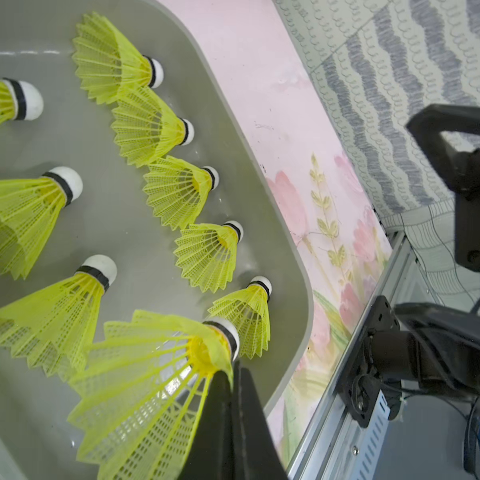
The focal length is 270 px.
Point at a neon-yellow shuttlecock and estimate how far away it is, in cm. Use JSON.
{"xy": [0, 215], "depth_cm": 15.0}
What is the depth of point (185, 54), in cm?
27.2
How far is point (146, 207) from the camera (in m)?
0.260
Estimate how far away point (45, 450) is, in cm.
16.6
